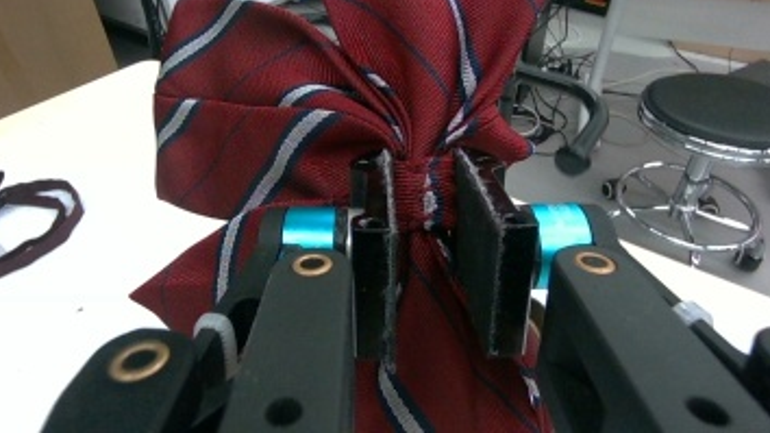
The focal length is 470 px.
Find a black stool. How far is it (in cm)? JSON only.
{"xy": [721, 116], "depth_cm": 93.6}
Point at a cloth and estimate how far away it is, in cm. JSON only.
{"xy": [283, 101], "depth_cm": 11.2}
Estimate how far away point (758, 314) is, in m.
0.355
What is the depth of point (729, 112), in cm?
94.4
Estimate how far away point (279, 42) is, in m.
0.113
